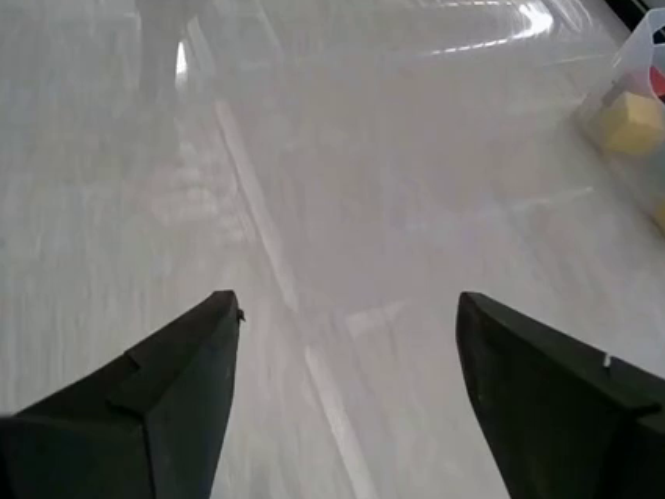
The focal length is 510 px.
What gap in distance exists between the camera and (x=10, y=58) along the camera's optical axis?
0.294 m

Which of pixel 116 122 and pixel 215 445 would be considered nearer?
pixel 215 445

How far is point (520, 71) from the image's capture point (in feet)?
1.359

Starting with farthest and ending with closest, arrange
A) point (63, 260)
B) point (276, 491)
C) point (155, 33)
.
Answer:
point (155, 33) → point (63, 260) → point (276, 491)

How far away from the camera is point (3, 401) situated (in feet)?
0.689

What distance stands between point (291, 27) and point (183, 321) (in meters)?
0.335

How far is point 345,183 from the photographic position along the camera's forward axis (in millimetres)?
314

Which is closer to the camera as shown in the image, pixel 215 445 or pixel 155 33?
pixel 215 445

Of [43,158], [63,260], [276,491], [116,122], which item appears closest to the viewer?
[276,491]

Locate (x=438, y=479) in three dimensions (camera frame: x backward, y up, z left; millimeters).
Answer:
(-244, -108, -49)

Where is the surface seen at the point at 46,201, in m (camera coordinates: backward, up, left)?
(-0.258, 0.026, 0.152)

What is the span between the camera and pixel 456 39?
415 mm

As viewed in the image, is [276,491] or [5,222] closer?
[276,491]

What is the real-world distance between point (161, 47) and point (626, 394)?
341 mm

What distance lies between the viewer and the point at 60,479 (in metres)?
0.041

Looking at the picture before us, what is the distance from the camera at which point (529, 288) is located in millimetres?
312

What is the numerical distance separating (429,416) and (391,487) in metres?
0.039

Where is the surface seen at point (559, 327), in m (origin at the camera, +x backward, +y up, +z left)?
(-0.304, -0.045, -0.131)

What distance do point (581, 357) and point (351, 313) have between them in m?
0.198

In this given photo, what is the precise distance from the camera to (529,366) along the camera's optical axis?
0.082 m

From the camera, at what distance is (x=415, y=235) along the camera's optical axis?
309 mm

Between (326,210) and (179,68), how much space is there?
140 mm

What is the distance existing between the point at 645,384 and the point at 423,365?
0.676 feet
